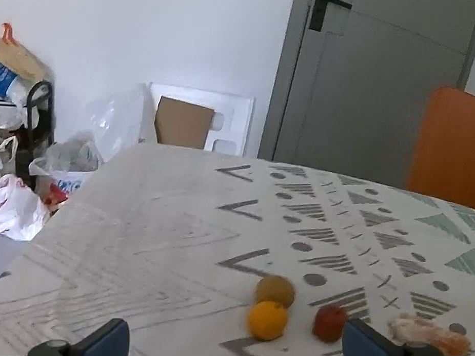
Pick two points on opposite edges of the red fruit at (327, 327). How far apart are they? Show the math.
Physical size ~ 2.7 cm
Edges: (322, 342), (336, 304)
Apparent size = sqrt((336 - 322)**2 + (342 - 304)**2) = 40 px
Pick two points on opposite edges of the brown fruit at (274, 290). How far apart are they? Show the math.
Physical size ~ 2.8 cm
Edges: (256, 287), (295, 294)
Apparent size = sqrt((295 - 256)**2 + (294 - 287)**2) = 40 px
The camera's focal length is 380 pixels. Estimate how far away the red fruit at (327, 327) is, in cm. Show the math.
Distance = focal length * physical size / apparent size = 380 * 2.7 / 40 = 25.6 cm
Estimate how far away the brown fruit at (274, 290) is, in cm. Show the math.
Distance = focal length * physical size / apparent size = 380 * 2.8 / 40 = 26.6 cm
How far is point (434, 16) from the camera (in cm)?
134.9
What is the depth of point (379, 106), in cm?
159.8
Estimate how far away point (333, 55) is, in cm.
148.6
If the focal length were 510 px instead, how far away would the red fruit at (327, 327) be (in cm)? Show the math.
Distance = focal length * physical size / apparent size = 510 * 2.7 / 40 = 34.4 cm
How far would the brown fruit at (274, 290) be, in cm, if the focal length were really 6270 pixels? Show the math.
Distance = focal length * physical size / apparent size = 6270 * 2.8 / 40 = 438.9 cm
